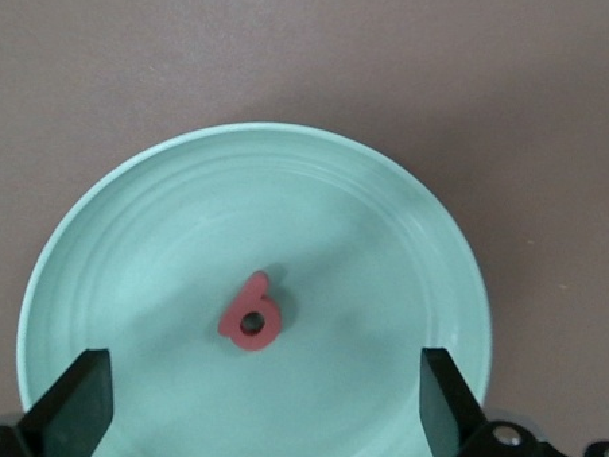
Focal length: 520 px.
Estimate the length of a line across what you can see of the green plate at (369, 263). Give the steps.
True size ≈ 18.8 cm
Edge pixels: (24, 301), (485, 301)
Size in the image = 485 - 24 = 461 px
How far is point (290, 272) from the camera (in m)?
0.24
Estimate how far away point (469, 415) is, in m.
0.12
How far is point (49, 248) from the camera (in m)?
0.20
